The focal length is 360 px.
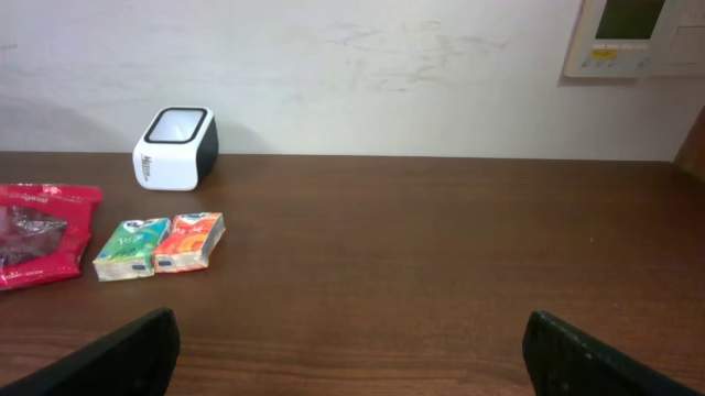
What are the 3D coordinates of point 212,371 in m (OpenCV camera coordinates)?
(-0.104, 0.133, 0.269)

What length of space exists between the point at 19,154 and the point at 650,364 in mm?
914

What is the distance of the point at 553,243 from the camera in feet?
1.36

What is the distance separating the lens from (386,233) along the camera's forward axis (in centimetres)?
42.9

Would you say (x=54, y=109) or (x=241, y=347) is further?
(x=54, y=109)

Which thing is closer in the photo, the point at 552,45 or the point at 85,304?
the point at 85,304

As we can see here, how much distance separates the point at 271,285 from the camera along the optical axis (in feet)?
1.15

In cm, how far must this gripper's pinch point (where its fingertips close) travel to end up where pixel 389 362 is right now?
20.8

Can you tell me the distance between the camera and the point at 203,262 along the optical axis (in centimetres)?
35.9

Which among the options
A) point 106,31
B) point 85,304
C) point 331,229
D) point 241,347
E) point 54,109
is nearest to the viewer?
point 241,347

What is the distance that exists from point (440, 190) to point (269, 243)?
259 millimetres

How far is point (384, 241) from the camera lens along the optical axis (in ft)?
1.36

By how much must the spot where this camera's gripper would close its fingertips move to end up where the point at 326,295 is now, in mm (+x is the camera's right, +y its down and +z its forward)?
(-21, 59, 244)

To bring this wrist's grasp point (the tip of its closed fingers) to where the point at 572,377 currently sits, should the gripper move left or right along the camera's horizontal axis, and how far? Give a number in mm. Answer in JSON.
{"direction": "right", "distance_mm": 47}

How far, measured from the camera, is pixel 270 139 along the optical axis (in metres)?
0.62

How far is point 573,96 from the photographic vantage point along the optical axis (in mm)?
586

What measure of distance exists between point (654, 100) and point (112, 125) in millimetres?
920

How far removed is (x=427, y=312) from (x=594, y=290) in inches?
6.79

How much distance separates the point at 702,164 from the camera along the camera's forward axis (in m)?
0.59

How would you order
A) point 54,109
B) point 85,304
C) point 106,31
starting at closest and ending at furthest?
point 85,304 → point 106,31 → point 54,109

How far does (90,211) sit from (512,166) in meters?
0.61

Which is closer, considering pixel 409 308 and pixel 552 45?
pixel 409 308

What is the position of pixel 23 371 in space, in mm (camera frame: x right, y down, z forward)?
(-246, 132, 268)

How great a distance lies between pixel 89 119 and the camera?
0.61 metres

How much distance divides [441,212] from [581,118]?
34.2 centimetres

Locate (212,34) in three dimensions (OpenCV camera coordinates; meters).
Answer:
(-0.210, -0.248, 0.543)

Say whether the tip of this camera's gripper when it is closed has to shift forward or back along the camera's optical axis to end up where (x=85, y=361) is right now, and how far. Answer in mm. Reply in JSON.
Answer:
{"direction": "back", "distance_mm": 30}
